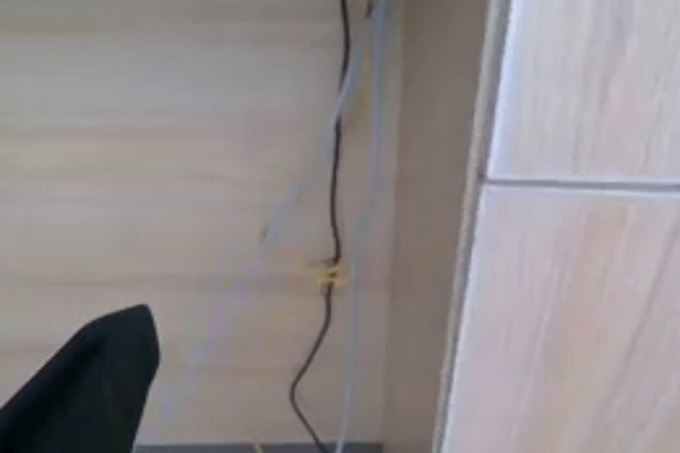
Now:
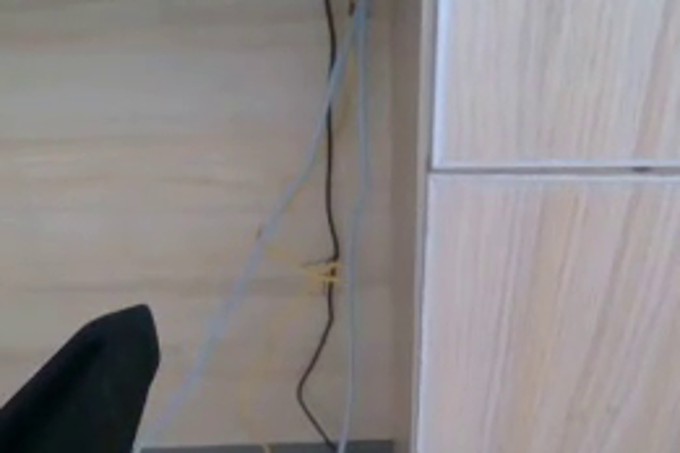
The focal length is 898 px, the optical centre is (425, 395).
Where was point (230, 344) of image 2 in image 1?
[224, 343]
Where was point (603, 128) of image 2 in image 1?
[658, 145]
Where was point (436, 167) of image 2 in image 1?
[490, 178]
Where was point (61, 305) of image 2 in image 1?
[54, 299]
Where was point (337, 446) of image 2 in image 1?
[332, 447]
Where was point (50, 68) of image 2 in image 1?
[57, 60]
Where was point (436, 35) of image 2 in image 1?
[504, 47]
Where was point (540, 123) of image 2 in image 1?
[598, 138]
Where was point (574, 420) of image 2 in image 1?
[600, 430]
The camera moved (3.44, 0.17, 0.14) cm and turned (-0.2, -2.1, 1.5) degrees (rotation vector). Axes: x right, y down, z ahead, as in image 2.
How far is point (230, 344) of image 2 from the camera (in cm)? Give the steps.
Match in image 1: (224, 343)
Lens distortion: small
With the camera's turn undone = (224, 343) rotated by (0.2, 2.1, -1.5) degrees = (257, 345)
Shift in x = 257 − 230 = 27 px
Pixels from centre = 257 − 425 = -168 px
Depth = (focal length × move right − pixels from centre × move ahead) / shift = (898 × 3.44 − (-168) × 0.14) / 27 = (3089.12 − (-23.52)) / 27 = 3112.64 / 27 = 115.3 cm
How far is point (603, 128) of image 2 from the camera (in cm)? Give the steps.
Match in image 1: (658, 145)
Lens distortion: small
With the camera's turn undone = (658, 145) rotated by (0.2, 2.1, -1.5) degrees = (687, 133)
Shift in x = 687 − 603 = 84 px
Pixels from centre = 687 − 425 = 262 px
Depth = (focal length × move right − pixels from centre × move ahead) / shift = (898 × 3.44 − 262 × 0.14) / 84 = (3089.12 − 36.68) / 84 = 3052.44 / 84 = 36.3 cm
